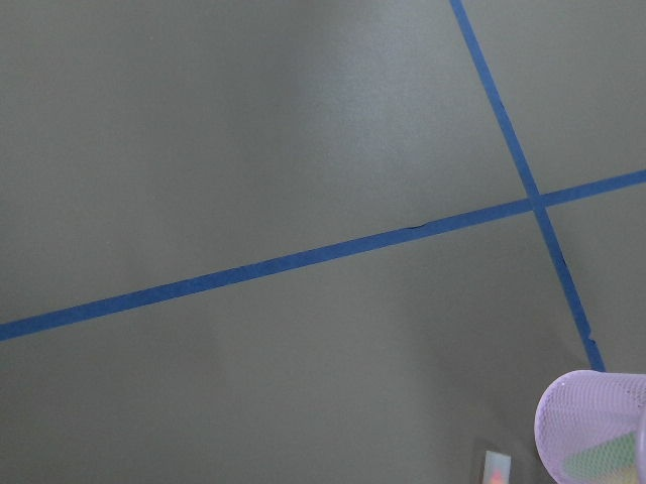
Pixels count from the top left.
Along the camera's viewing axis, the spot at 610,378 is twenty-eight centimetres out.
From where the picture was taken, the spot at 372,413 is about thirty centimetres away.
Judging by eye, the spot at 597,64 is thirty-nine centimetres from the camera.
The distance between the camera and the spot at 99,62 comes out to thirty-four centimetres.
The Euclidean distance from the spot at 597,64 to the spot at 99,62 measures thirty-nine centimetres.
